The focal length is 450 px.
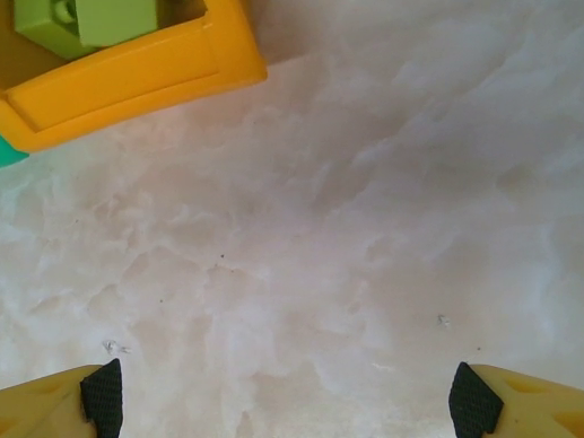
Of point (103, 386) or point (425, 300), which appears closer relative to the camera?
point (103, 386)

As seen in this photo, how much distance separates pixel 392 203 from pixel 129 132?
0.132 m

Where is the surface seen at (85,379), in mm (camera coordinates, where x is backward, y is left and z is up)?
(-80, 38, -30)

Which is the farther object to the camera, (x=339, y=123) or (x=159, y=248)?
(x=159, y=248)

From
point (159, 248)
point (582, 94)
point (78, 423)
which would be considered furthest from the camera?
point (159, 248)

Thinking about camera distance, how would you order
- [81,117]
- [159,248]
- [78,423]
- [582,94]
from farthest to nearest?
1. [159,248]
2. [81,117]
3. [582,94]
4. [78,423]

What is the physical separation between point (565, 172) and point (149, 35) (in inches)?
6.15

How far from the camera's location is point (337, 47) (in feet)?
0.609

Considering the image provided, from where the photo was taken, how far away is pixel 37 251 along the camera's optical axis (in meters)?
0.233

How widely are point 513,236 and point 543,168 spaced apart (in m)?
0.026

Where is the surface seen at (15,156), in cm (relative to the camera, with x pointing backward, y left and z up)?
(-19.9, 12.7, 2.9)

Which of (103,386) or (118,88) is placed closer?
(103,386)

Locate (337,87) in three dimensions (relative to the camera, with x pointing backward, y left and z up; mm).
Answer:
(-185, -19, 55)

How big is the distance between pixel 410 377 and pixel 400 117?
0.101 m

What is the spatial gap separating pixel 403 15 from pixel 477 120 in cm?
5.2

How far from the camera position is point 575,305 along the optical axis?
6.11 inches

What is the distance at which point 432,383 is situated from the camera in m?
0.169

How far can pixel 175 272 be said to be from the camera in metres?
0.206

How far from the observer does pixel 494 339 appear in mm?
163

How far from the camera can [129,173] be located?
0.216 meters

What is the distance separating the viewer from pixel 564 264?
15.7 cm

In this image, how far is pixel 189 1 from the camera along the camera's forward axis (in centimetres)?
19.6

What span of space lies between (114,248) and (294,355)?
103 millimetres
